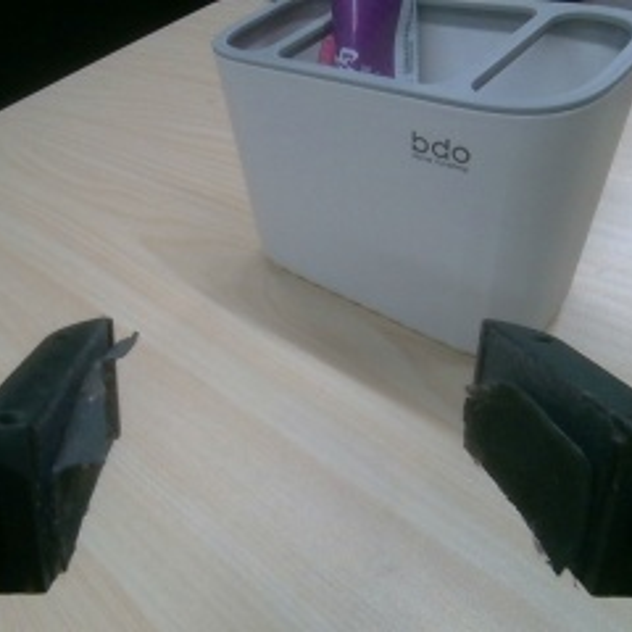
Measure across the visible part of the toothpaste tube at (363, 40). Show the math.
Physical size ≈ 3.5 cm
Edge pixels: (327, 40), (414, 40)
Size in the image = 414 - 327 = 87 px
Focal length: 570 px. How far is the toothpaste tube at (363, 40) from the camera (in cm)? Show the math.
Depth = focal length * physical size / size in the image = 570 * 3.5 / 87 = 22.9 cm
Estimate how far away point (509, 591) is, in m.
0.178
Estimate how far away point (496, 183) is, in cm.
17.6
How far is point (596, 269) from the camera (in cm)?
26.4
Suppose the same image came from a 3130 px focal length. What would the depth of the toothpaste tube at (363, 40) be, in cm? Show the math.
Depth = focal length * physical size / size in the image = 3130 * 3.5 / 87 = 125.9 cm
